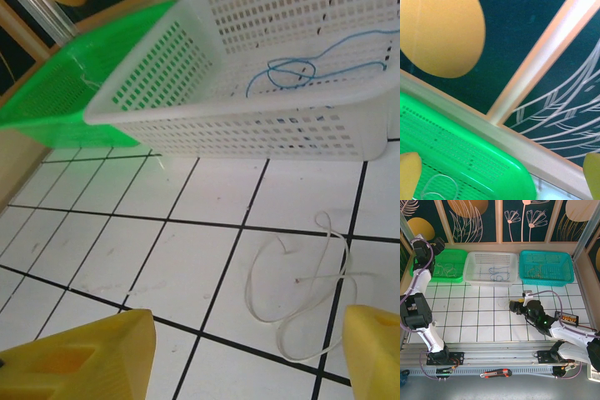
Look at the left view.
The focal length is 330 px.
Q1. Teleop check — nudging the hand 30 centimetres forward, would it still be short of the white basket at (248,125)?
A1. no

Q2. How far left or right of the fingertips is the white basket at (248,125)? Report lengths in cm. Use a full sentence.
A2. The side-to-side move that centers the gripper on the white basket at (248,125) is 0.5 centimetres right.

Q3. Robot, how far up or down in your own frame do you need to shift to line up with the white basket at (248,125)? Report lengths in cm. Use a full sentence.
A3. On the wrist cam picture, the white basket at (248,125) is away from where the fingers aim, vertically, by 0.9 centimetres up.

